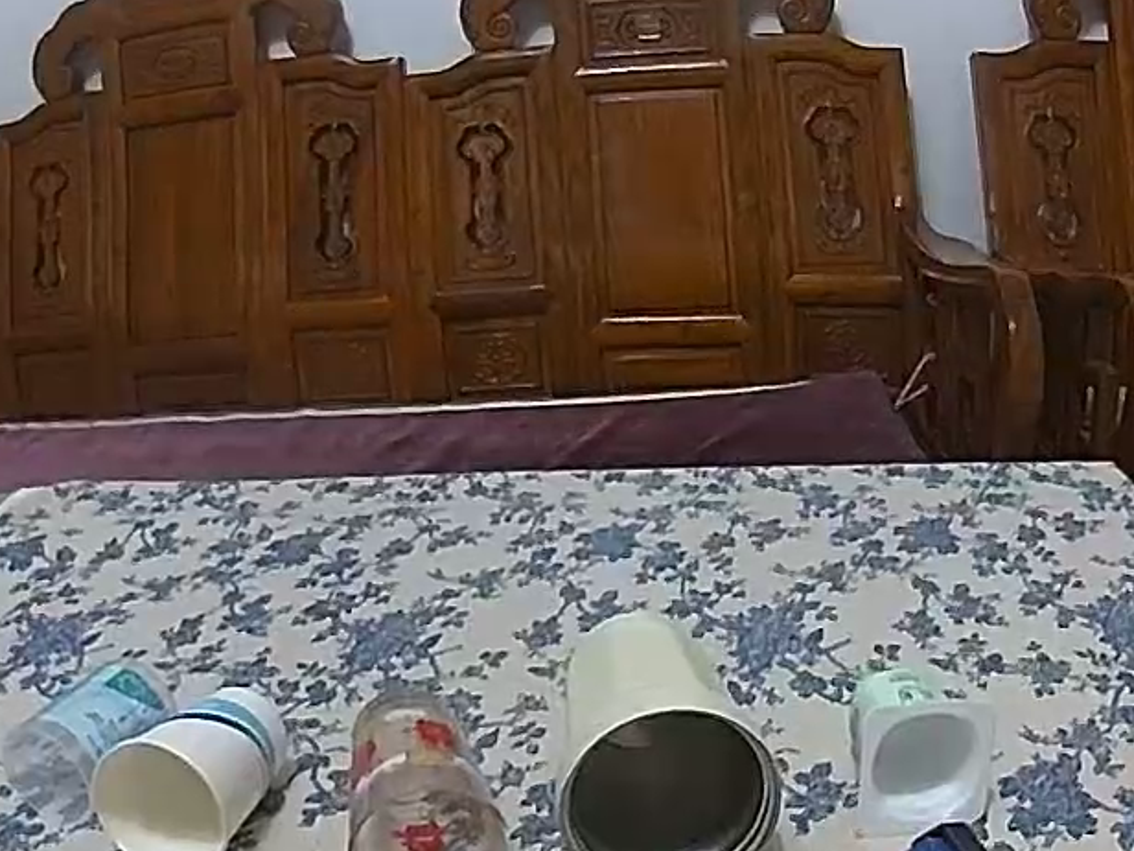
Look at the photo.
[request] How wide does the hand have to open to take the paper cup located at (181, 791)? Measure in mm.
[reply] approx. 60 mm
[request] How far does the camera sit from the paper cup located at (181, 791)? Measure in mm.
[reply] approx. 485 mm
